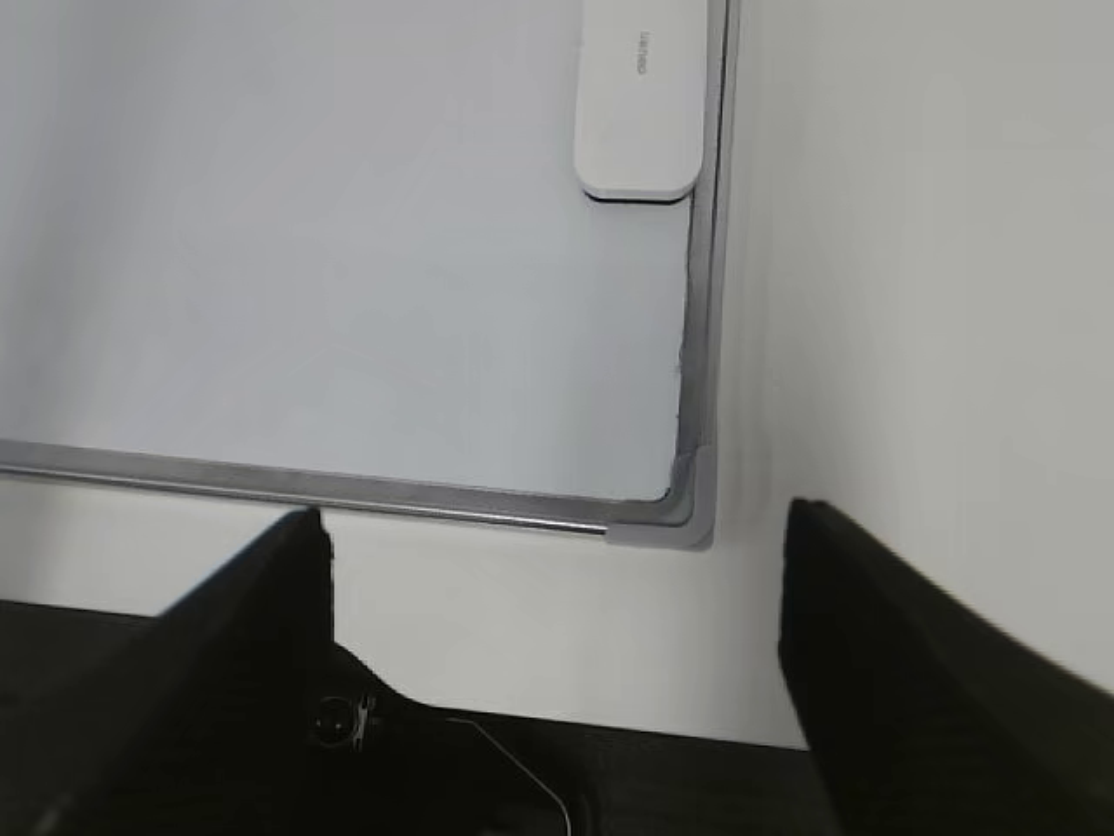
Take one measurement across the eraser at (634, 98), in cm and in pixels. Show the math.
Actual size: about 6.4 cm
Opposite edges: (577, 96), (704, 102)
Size in the image = sqrt((704 - 577)^2 + (102 - 96)^2) = 127 px
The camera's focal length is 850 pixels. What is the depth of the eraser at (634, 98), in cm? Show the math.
Depth = focal length * actual size / size in the image = 850 * 6.4 / 127 = 42.8 cm
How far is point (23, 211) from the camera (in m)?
0.453
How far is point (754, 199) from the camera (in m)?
0.425
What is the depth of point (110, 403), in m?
0.423
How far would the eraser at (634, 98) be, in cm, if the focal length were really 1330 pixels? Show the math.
Depth = focal length * actual size / size in the image = 1330 * 6.4 / 127 = 67.0 cm
